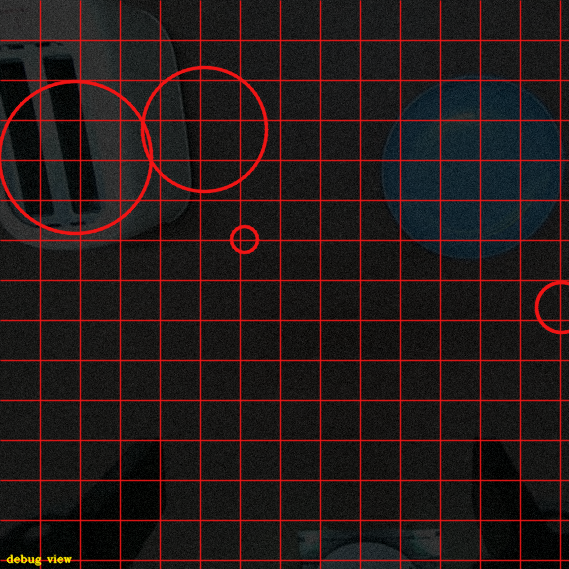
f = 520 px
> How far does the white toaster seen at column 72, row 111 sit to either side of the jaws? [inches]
Best guess: 9.4 in left.
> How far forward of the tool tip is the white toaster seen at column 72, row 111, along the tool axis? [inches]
Looks like 12.2 in.
